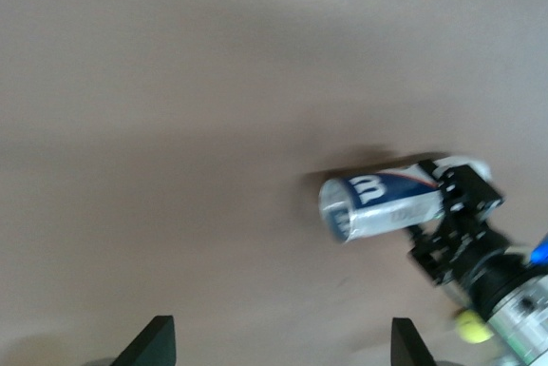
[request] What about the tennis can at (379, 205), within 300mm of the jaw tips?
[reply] yep
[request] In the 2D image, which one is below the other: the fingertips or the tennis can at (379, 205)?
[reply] the fingertips
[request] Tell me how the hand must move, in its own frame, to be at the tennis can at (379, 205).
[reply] 86mm to the right; 36mm up; 224mm forward
